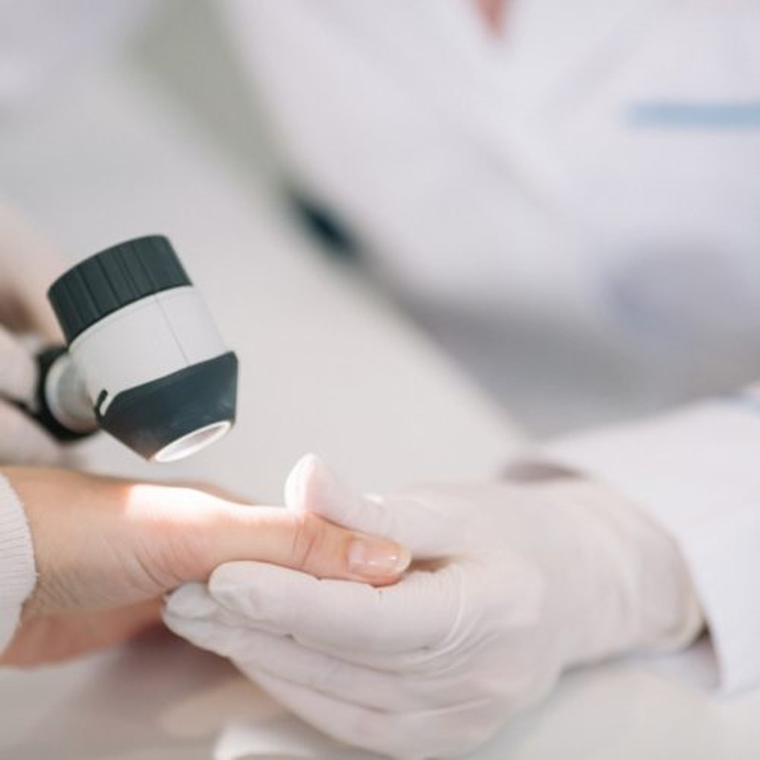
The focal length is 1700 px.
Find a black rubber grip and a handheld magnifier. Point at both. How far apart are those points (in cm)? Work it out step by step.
Black rubber grip: at (114, 281), depth ≈ 46.0 cm
Handheld magnifier: at (137, 356), depth ≈ 45.6 cm
Offset across the image ≈ 2.1 cm
Depth offset = 46.0 - 45.6 = 0.4 cm
Straight-line distance = sqrt(offset across the image^2 + depth offset^2) = sqrt(2.1^2 + 0.4^2) = 2.1 cm
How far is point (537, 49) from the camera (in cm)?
65.4
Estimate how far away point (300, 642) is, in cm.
49.0
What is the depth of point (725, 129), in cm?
62.1
